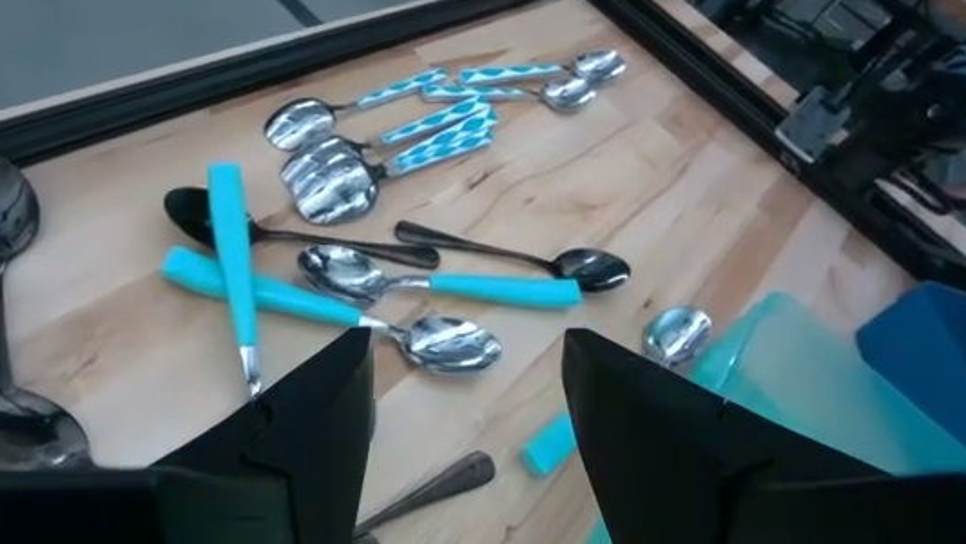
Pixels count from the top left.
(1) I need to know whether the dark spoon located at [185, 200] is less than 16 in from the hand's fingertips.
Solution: yes
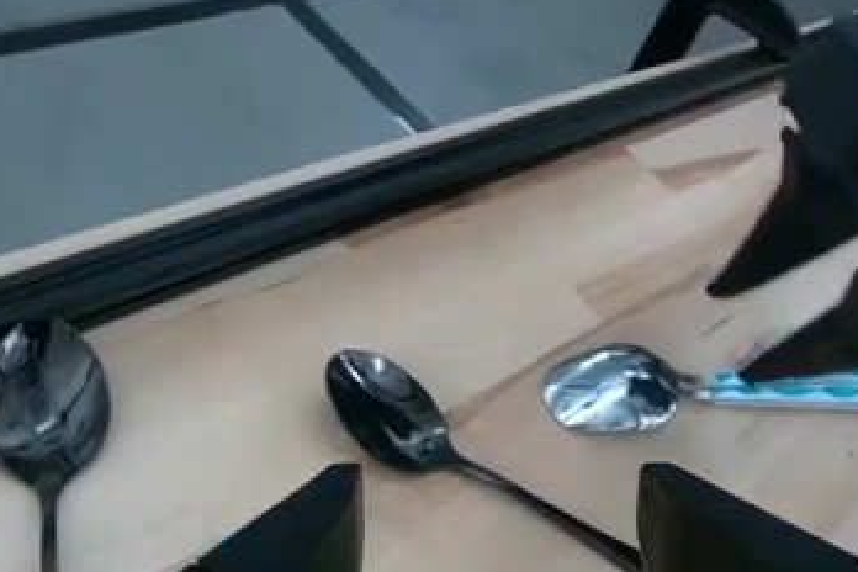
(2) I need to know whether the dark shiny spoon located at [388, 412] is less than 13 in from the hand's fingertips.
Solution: yes
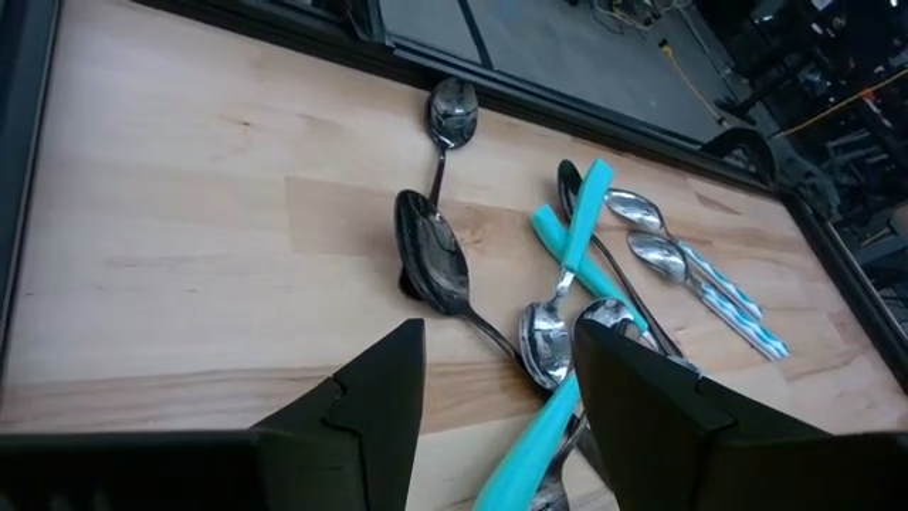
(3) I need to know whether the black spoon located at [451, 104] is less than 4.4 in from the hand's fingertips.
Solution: no
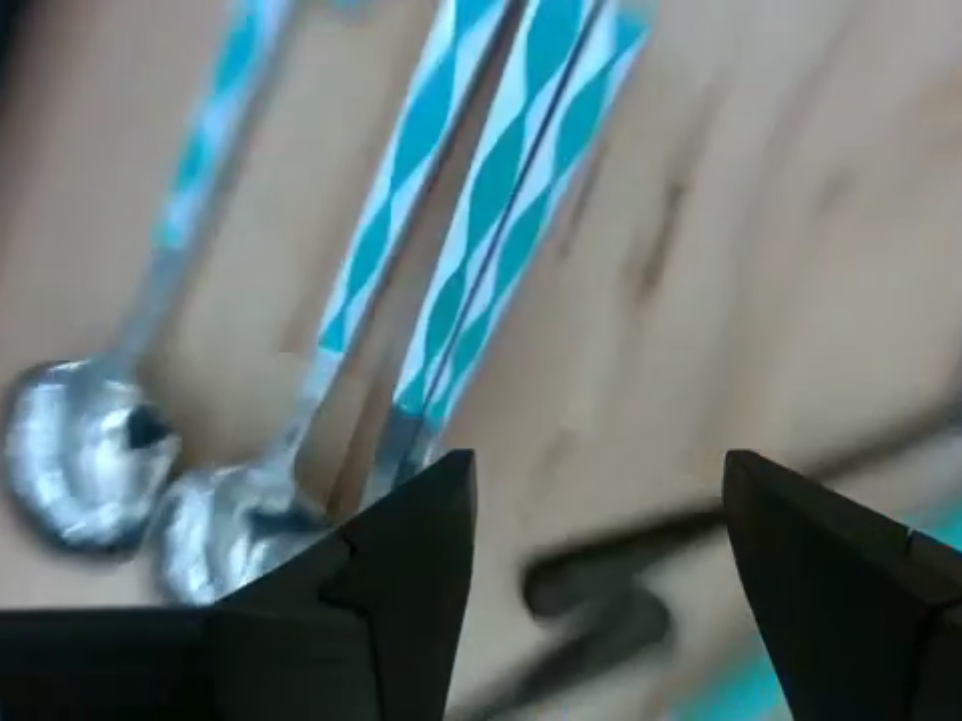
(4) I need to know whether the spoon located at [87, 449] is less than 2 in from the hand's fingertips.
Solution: no
